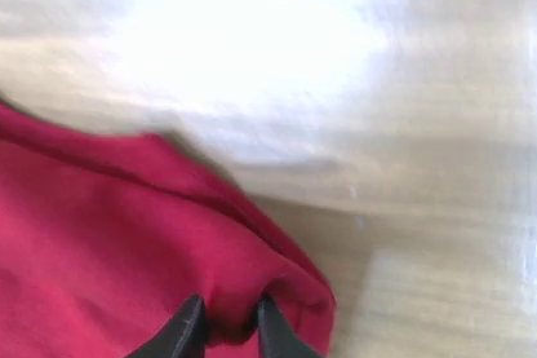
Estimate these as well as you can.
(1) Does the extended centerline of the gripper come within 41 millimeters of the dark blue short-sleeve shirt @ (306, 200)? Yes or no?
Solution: I don't see a dark blue short-sleeve shirt.
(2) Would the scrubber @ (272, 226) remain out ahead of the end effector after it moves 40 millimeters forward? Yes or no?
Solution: I don't see the scrubber anywhere in the frame.
